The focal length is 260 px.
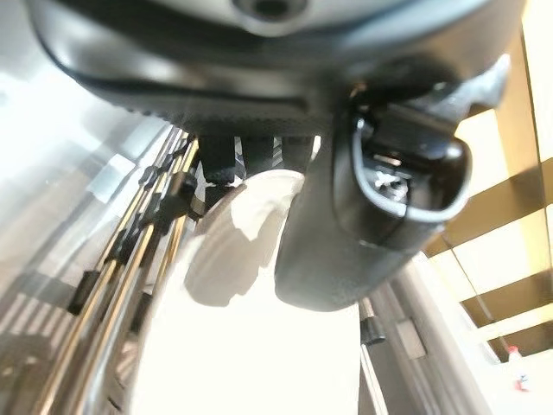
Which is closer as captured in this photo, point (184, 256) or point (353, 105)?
point (353, 105)

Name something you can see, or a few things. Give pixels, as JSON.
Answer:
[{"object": "rack wires", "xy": [146, 252]}]

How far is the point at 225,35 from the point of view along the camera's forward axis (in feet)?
0.15

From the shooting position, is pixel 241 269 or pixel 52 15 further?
pixel 241 269

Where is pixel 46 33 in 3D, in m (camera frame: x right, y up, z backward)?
(-0.045, 0.035, -0.048)

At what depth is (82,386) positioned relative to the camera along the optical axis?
0.269 feet

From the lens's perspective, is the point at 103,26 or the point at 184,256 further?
the point at 184,256

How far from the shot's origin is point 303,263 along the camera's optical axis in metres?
0.07

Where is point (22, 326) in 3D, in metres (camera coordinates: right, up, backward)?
(-0.130, -0.052, -0.127)

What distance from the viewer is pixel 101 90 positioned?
0.05 meters

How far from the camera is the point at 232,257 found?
11.1 cm

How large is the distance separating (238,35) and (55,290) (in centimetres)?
17.6

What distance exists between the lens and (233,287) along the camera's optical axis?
11.3 centimetres

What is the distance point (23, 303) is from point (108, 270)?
0.07m

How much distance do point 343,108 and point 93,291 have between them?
0.368 ft

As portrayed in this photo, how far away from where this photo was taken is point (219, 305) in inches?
4.41

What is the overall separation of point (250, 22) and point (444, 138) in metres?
0.04

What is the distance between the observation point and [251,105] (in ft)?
0.19
